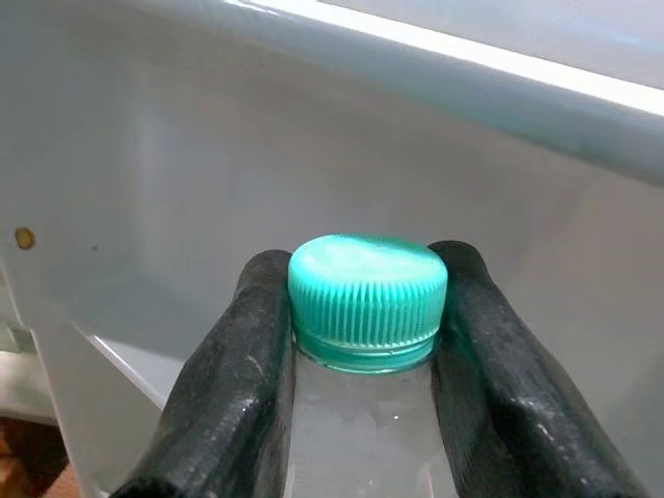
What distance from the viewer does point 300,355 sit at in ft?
0.248

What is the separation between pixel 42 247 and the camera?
262mm

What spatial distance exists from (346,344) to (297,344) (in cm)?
1.0

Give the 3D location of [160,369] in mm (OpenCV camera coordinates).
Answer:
(-107, 79, 264)

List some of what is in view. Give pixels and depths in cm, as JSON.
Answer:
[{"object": "teal cap", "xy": [368, 286], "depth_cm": 6.8}]

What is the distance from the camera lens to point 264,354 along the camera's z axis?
61 mm

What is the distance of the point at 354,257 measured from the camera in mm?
77

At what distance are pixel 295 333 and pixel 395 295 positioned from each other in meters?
0.020

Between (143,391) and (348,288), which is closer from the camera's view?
(348,288)

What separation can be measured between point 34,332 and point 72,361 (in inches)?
1.27

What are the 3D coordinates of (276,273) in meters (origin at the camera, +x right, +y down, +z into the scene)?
(-0.010, 0.005, 0.081)

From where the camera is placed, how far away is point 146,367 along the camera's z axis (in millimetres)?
265

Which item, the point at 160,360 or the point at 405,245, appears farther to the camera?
the point at 160,360

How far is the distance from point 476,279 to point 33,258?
0.934 ft

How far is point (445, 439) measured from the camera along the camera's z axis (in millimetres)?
76

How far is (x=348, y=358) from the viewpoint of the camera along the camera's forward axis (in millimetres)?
71

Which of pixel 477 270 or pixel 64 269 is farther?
pixel 64 269

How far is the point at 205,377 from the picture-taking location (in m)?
0.059
